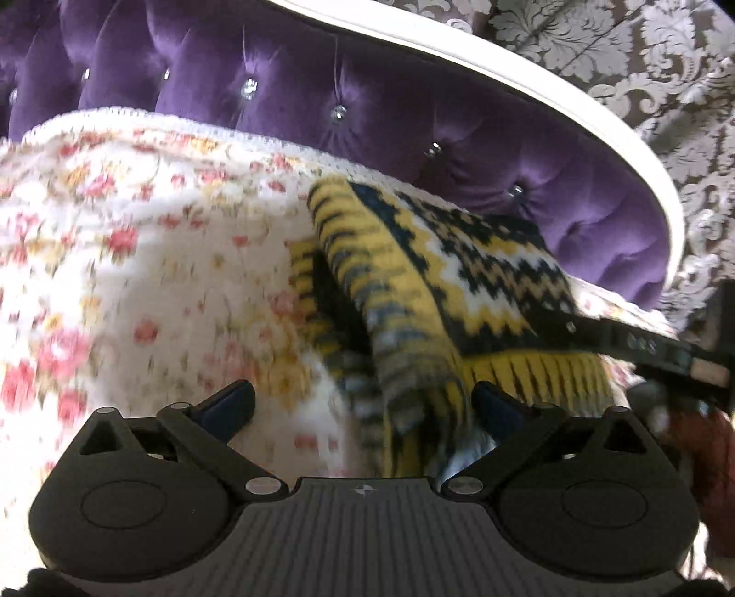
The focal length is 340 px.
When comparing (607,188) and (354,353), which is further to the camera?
(607,188)

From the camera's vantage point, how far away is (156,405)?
11.9 cm

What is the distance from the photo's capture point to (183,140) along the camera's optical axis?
0.769 ft

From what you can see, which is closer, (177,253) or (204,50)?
(177,253)

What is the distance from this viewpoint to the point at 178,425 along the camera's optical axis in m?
0.078

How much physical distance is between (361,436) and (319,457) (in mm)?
23

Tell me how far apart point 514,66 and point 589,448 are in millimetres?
345

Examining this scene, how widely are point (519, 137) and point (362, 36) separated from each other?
17.6 cm

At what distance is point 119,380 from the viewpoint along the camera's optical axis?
0.382 feet

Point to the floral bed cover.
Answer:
(138,257)

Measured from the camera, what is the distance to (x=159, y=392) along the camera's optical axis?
122 millimetres

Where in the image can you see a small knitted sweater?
(464,271)

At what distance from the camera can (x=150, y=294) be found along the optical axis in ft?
0.483

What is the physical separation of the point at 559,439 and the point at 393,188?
0.251 m

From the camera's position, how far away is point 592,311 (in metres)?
0.331

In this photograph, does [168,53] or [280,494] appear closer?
[280,494]

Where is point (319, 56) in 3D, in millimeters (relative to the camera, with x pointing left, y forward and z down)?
(39, 243, -223)

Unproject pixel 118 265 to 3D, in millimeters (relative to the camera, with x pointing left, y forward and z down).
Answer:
(131, 148, -22)

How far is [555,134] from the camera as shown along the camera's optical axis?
0.271 metres
